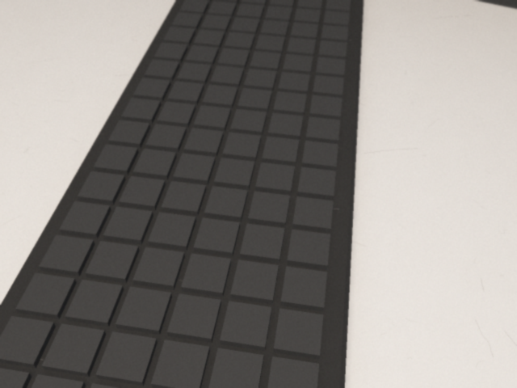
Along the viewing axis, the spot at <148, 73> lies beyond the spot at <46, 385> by 123 mm.
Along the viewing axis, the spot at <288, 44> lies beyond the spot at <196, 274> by 116 mm.
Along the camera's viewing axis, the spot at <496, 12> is 382 mm out.
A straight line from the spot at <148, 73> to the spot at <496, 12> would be 259 mm long.
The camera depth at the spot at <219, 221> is 220 mm.
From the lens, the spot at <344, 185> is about 240 mm away.
